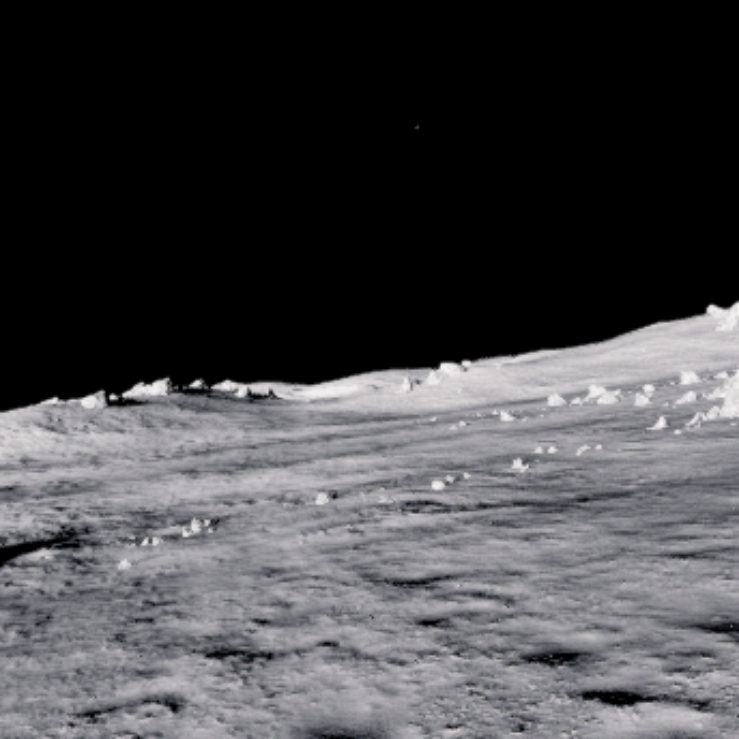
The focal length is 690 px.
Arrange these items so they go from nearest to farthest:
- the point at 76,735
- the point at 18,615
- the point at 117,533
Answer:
the point at 76,735
the point at 18,615
the point at 117,533

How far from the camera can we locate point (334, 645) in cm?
838

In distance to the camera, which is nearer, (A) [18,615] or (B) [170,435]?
(A) [18,615]

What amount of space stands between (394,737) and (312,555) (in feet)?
29.2

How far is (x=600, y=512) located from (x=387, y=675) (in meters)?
8.22

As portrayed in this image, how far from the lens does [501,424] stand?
1774 inches

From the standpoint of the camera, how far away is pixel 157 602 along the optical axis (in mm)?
12684

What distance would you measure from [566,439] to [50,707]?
2595cm

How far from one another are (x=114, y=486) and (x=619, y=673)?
36440mm

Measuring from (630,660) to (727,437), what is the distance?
19061 millimetres

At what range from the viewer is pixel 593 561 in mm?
10163

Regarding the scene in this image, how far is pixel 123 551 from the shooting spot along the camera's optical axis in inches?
802

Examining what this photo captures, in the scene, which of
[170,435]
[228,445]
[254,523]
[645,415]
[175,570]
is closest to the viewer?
[175,570]

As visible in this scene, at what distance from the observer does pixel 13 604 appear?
15138mm

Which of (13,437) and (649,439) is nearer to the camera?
(649,439)

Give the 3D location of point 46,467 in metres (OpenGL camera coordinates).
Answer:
(-27.03, -8.76, -59.35)

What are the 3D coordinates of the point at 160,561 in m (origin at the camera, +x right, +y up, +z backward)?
(-5.35, -5.06, -17.52)

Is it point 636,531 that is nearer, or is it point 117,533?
point 636,531

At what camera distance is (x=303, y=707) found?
6.62 meters

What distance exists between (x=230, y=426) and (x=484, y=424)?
133 feet

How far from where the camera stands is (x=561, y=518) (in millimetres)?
13812

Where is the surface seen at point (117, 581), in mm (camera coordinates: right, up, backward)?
(-5875, -5056, -15959)

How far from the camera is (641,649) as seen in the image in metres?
6.57
